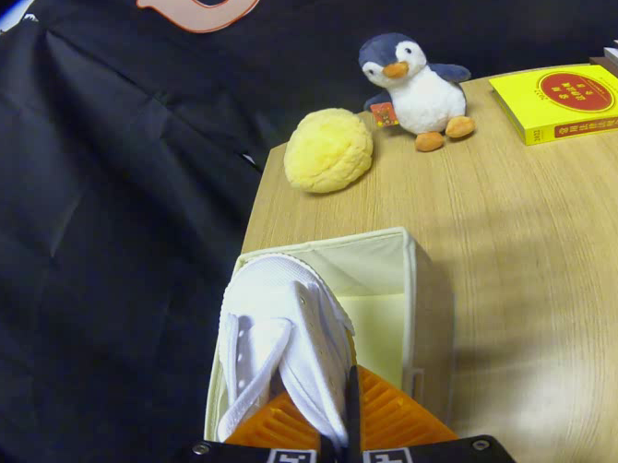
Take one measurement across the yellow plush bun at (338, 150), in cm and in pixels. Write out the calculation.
Actual size: about 14.2 cm
Edge pixels: (286, 150), (372, 150)
Size in the image = 372 - 286 = 86 px
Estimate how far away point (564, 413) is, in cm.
20.2
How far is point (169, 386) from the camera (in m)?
0.70
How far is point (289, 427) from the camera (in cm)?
8.7
